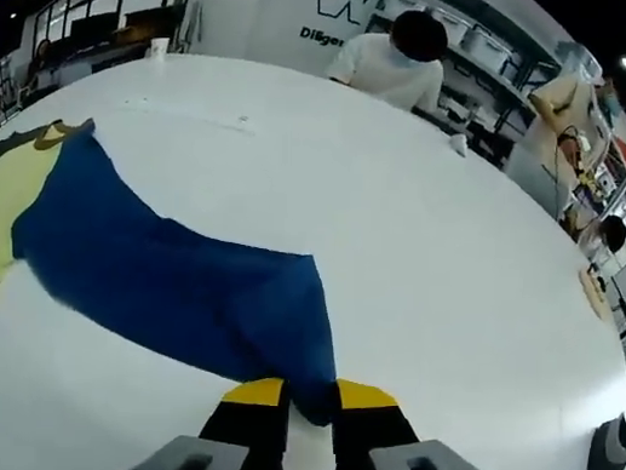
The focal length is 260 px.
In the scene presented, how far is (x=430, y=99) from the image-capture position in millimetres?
940

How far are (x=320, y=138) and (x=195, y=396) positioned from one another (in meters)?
0.33

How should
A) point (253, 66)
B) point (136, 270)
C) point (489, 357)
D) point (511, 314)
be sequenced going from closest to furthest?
1. point (136, 270)
2. point (489, 357)
3. point (511, 314)
4. point (253, 66)

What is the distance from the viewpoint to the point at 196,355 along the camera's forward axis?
0.371ft

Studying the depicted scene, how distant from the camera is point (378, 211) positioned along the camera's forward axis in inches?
9.93

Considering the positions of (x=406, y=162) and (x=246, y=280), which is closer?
(x=246, y=280)

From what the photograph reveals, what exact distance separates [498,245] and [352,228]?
10.02 inches

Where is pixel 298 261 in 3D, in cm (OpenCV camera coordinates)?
(-1.0, 1.7, 16.9)

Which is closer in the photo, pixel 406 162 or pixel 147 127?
pixel 147 127

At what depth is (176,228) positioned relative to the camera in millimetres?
157

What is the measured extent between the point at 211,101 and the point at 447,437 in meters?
0.50

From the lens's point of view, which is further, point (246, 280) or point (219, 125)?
point (219, 125)

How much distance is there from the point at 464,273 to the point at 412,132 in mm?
430

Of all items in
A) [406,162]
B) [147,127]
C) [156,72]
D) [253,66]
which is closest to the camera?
[147,127]

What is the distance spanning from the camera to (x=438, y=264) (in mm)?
226

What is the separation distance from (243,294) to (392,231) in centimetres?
15.5

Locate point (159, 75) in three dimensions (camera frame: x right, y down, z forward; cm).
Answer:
(-35.8, -39.9, 44.7)

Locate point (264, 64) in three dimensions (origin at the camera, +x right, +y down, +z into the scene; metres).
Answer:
(-0.151, -0.575, 0.709)

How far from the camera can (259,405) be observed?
0.243 ft

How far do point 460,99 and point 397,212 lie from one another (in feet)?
7.93

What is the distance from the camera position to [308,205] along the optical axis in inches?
8.86

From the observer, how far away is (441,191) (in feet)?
1.14

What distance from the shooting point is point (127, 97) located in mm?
327
